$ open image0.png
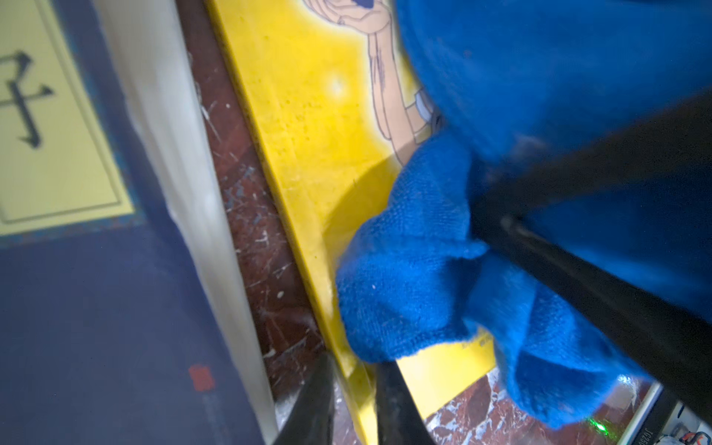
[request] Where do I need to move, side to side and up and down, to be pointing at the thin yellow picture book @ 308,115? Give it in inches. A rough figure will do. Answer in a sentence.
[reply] The lateral and vertical move bringing the gripper in line with the thin yellow picture book @ 308,115 is 1 inch to the left and 3 inches up.
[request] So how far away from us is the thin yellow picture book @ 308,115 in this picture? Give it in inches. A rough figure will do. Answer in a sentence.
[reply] The thin yellow picture book @ 308,115 appears at a camera distance of 3 inches.
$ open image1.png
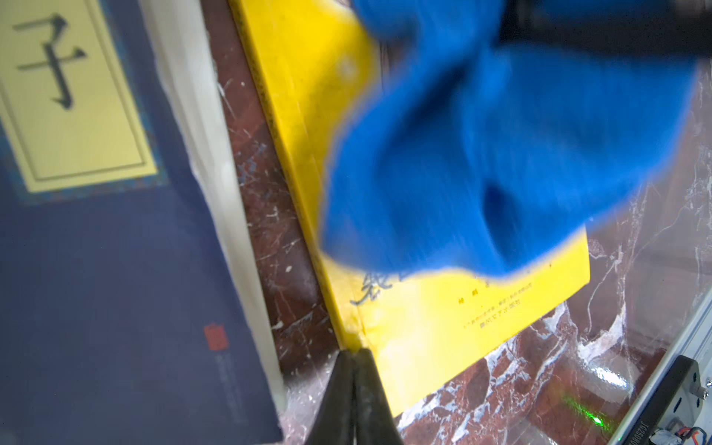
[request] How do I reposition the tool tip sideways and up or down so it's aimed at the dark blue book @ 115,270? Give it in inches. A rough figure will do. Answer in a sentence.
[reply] For the TCP to aim directly at the dark blue book @ 115,270, the required in-plane correction is 3 inches to the left and 2 inches up.
